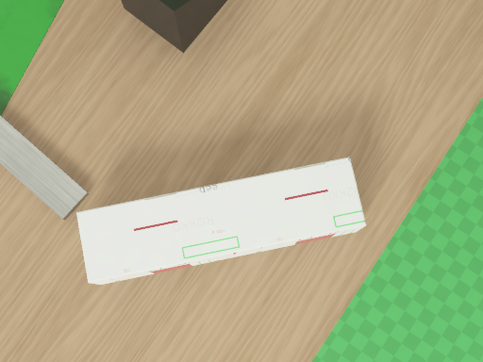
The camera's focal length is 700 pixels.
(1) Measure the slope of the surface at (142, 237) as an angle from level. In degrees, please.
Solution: Roughly 0 degrees.
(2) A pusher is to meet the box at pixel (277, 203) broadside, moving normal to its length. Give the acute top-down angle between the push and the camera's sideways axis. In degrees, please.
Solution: Roughly 78 degrees.
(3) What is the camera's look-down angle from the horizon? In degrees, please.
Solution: Roughly 80 degrees.
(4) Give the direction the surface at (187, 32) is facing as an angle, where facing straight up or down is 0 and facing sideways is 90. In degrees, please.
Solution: Roughly 90 degrees.
